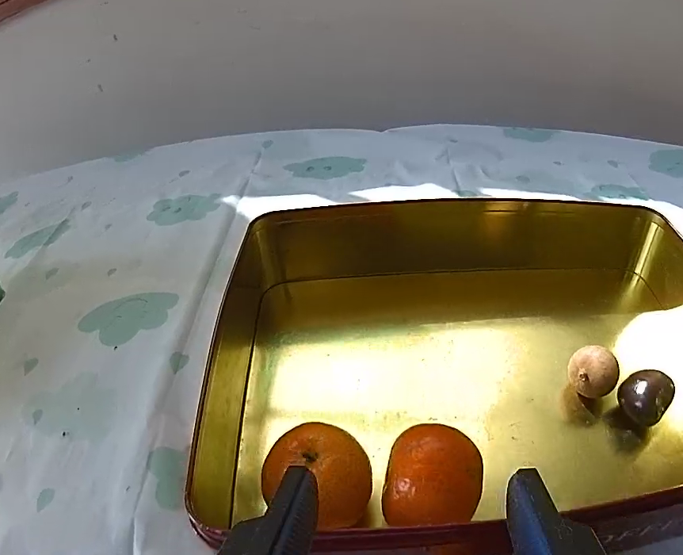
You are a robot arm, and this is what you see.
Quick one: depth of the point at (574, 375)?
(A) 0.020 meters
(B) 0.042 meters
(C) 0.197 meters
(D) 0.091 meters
C
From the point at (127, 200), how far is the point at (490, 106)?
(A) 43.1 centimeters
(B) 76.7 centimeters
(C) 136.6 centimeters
A
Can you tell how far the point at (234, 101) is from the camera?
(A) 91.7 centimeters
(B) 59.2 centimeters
B
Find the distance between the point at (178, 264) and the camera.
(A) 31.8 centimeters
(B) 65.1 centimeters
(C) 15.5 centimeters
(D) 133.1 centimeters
A
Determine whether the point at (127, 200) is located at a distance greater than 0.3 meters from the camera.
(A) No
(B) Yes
B
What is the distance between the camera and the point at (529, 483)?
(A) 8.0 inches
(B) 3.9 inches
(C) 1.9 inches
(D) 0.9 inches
B
